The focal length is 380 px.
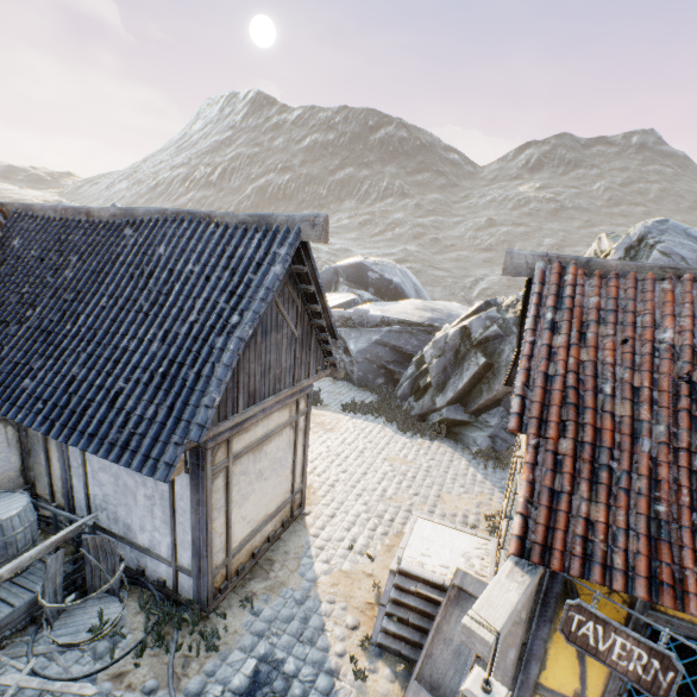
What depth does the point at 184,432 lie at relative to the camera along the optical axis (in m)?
4.48

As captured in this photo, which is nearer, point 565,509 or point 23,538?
point 565,509

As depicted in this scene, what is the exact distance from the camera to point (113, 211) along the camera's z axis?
7.17 meters

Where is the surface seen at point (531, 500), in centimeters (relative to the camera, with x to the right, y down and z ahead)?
(186, 155, 381)

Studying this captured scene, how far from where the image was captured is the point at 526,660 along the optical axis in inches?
164

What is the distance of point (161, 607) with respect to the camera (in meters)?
5.93

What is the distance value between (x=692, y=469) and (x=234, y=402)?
18.1 ft

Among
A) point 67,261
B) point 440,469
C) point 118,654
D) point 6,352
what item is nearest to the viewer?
point 118,654

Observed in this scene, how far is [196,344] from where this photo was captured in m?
5.18

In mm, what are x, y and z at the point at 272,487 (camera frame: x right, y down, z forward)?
(-1426, 2627, 7128)

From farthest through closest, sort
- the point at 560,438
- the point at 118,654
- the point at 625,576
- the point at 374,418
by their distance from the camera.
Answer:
1. the point at 374,418
2. the point at 118,654
3. the point at 560,438
4. the point at 625,576

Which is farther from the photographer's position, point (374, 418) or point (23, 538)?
point (374, 418)

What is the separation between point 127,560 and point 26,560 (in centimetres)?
149

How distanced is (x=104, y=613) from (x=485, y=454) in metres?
9.95

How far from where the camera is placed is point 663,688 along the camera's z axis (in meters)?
3.11

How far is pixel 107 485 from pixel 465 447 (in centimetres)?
978

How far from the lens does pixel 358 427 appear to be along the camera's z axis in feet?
42.5

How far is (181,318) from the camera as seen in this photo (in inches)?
214

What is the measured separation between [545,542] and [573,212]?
8620 centimetres

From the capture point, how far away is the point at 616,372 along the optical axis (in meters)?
4.28

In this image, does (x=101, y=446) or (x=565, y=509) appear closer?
(x=565, y=509)

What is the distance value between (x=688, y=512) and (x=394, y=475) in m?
7.26

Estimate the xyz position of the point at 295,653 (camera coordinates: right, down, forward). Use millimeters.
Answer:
(-766, 4424, 5380)
